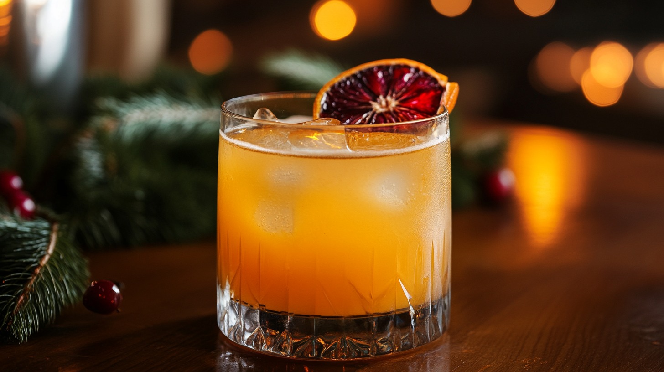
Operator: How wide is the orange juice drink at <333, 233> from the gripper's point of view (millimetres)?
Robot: 89
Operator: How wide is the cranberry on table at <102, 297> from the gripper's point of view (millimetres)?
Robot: 15
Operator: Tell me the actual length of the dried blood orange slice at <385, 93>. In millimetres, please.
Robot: 55
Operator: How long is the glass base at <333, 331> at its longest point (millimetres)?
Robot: 80
